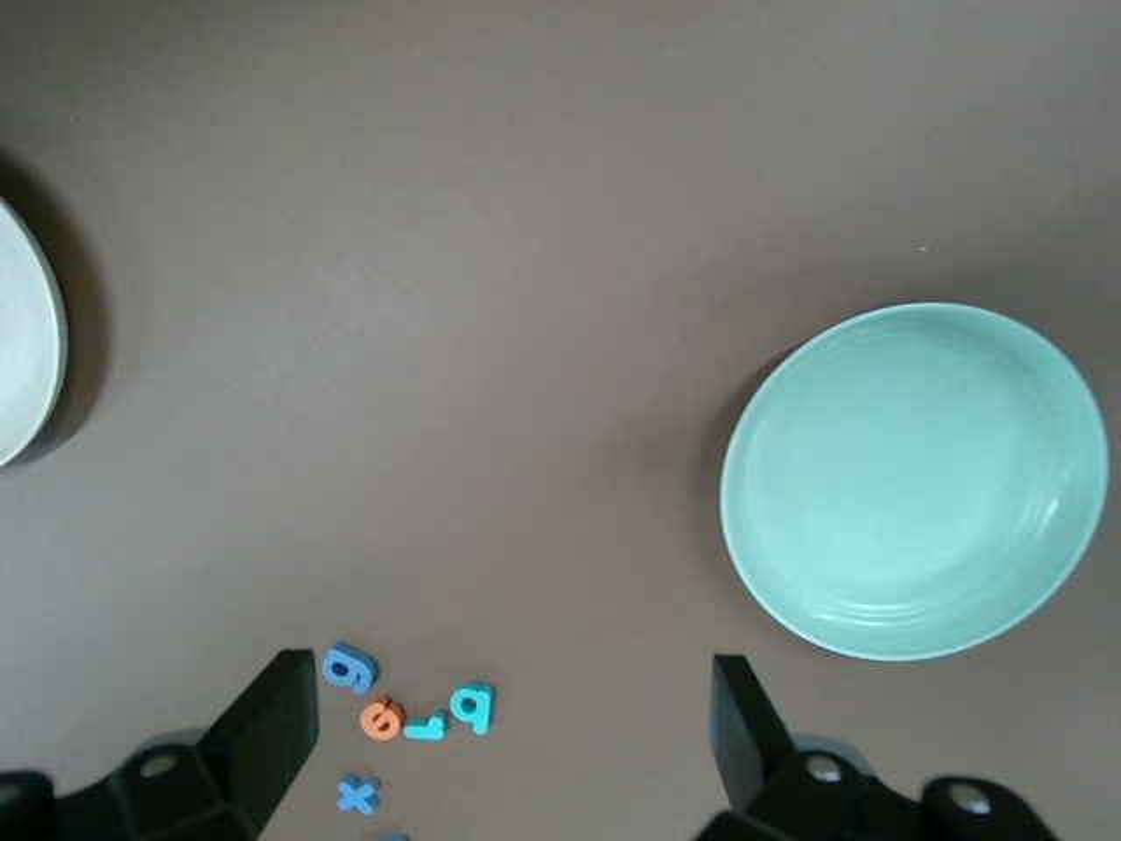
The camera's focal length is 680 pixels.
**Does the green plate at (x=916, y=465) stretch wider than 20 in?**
No.

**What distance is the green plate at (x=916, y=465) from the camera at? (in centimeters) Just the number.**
37.3

